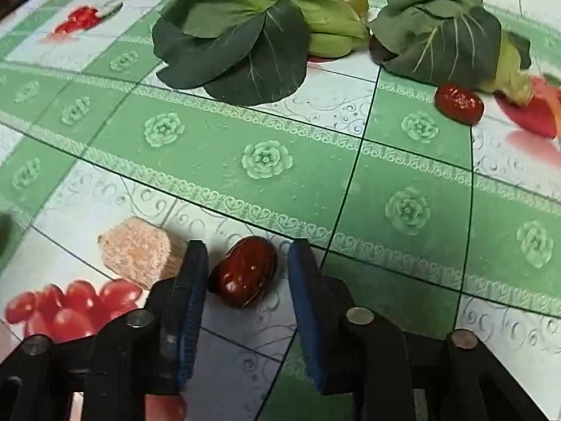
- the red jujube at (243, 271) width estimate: 2.6 centimeters.
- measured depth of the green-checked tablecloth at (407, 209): 13.6 centimeters.
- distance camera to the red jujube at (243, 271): 11.2 centimeters.
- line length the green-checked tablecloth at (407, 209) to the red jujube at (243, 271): 7.6 centimeters.
